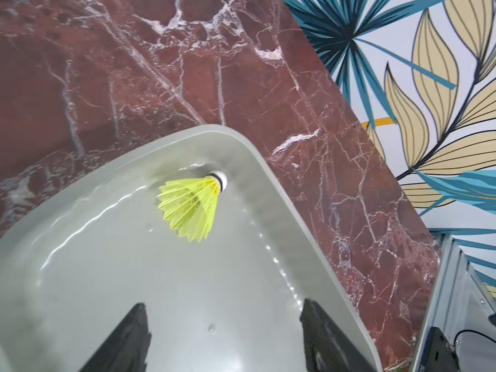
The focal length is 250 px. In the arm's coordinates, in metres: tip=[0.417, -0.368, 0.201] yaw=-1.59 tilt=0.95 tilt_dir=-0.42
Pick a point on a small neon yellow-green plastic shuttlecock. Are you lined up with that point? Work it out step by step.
Small neon yellow-green plastic shuttlecock: at (179, 201)
Spot straight below the gripper: (136, 290)
Offset right in the image ≈ 0.033 m
Offset up in the image ≈ 0.083 m
Image right, in the arm's axes = (cos(yaw), sin(yaw)) = (cos(-1.59), sin(-1.59)) = (-0.019, -1.000)
Image up, in the arm's axes = (-sin(yaw), cos(yaw)) = (1.000, -0.019)
Move = offset right * image right + offset up * image up = 0.033 * (-0.019, -1.000) + 0.083 * (1.000, -0.019) = (0.082, -0.035) m
New position = tip + move = (0.417, -0.368) + (0.082, -0.035) = (0.499, -0.403) m
Distance to move = sqrt(0.082^2 + (-0.035)^2) = 0.089 m
Lined up (within 0.02 m)? 0.089 >= 0.02, so no
